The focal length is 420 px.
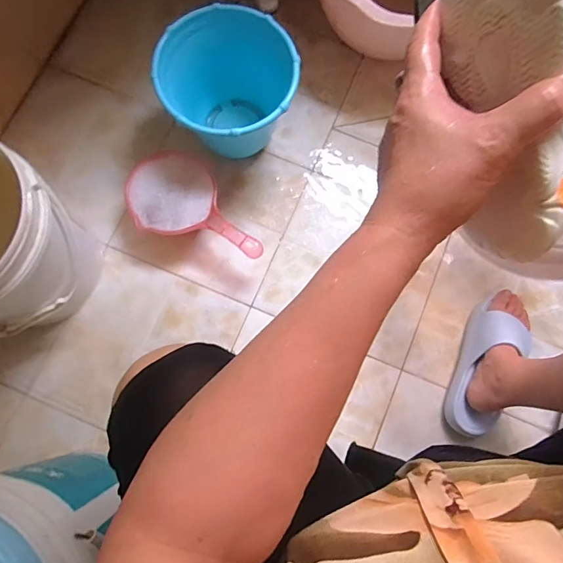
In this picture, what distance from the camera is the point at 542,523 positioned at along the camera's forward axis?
22.0cm

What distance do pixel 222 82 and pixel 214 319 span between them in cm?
43.5

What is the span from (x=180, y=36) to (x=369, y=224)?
64.3 cm

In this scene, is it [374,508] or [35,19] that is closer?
[374,508]

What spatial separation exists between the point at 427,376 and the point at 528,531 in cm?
54.8

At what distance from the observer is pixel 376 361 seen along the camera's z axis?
0.76 m

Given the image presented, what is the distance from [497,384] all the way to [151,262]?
63.8cm

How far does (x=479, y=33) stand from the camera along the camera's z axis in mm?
230

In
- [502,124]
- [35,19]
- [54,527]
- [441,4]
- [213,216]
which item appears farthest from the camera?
[35,19]

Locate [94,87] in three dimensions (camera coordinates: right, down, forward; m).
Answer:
(-0.391, -0.405, 0.902)

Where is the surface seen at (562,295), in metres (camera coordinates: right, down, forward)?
(0.530, 0.027, 0.774)

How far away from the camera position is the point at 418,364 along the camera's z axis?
0.75m

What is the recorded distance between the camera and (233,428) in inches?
7.90

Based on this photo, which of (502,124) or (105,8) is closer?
(502,124)

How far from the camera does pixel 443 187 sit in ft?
0.67

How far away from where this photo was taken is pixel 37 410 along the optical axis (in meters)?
0.76

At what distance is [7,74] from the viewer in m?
0.84

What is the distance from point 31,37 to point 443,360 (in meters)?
1.02

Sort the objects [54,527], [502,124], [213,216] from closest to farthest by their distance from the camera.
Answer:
[502,124], [54,527], [213,216]

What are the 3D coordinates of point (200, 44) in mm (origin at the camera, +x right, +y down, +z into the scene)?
(-137, -405, 731)

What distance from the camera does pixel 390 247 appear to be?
212mm

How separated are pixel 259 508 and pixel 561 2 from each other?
0.27m

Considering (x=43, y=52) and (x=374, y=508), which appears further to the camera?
(x=43, y=52)
